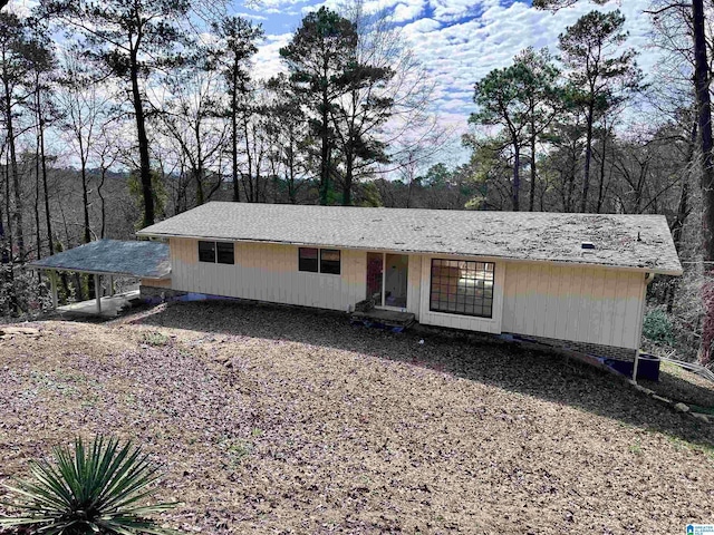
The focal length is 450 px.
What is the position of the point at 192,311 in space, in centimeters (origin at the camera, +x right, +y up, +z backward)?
(-504, -135, -1370)

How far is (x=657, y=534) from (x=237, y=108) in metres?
24.8

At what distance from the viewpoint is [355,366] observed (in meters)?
9.32

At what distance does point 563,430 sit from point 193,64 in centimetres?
1921

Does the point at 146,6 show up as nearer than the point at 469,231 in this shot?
No

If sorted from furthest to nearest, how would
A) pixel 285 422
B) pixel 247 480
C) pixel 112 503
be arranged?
pixel 285 422 → pixel 247 480 → pixel 112 503

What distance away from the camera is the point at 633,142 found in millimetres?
17875

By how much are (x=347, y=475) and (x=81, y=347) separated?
236 inches

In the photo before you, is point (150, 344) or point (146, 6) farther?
point (146, 6)

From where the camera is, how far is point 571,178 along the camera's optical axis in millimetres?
24828

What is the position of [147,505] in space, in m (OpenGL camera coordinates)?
(-1.93, -2.20, -4.13)

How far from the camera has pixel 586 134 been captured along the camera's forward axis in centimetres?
2277

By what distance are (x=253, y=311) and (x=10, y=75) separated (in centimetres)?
1598

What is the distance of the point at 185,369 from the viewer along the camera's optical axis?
8.30 metres

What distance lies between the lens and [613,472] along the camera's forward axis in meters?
6.18

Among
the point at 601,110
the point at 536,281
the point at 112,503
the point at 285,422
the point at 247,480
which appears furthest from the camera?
the point at 601,110

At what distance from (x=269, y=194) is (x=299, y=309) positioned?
2081cm

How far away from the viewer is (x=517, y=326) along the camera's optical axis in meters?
10.9

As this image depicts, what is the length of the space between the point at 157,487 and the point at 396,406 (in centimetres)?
414

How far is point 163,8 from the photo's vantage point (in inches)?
637

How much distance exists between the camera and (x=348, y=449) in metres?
6.13

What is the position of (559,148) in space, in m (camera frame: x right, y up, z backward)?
(11.32, 6.64, -25.00)

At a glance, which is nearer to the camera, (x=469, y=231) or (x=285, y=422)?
(x=285, y=422)
